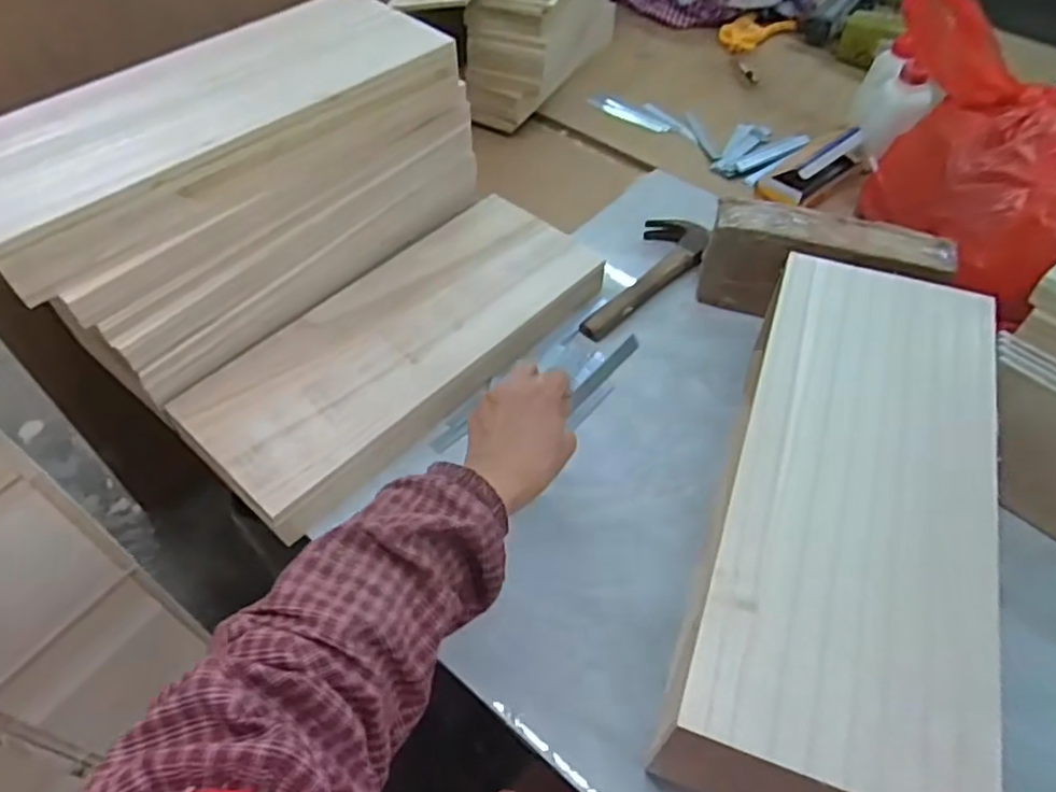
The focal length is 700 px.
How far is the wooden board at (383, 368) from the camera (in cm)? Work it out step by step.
Edge pixels: (224, 481), (549, 223)
Actual span ~ 38.4 cm
Apparent span = sqrt((549 - 224)**2 + (481 - 223)**2) = 415 px
Depth = focal length * actual span / apparent span = 700 * 38.4 / 415 = 64.8 cm
